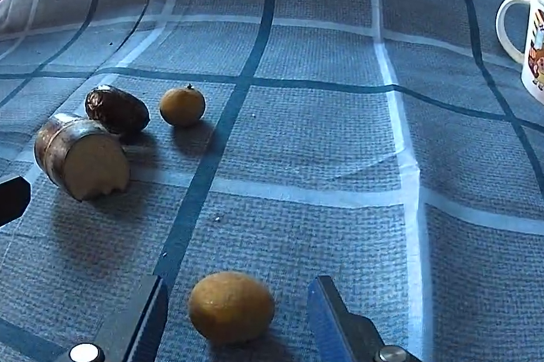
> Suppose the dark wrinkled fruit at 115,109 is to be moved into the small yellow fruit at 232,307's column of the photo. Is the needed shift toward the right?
yes
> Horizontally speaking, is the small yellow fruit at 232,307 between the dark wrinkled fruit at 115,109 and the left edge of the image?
no
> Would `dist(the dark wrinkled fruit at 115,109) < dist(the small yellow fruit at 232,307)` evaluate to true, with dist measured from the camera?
no
